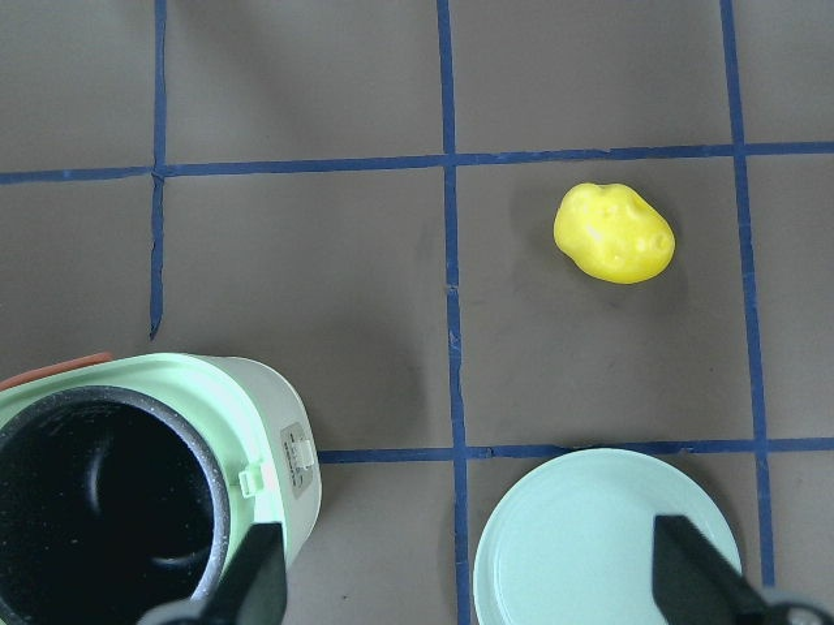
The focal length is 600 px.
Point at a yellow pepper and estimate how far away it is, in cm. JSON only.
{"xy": [618, 240], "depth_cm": 44.6}
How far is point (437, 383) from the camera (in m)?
0.49
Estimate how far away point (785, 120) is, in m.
0.50
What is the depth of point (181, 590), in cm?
39.7
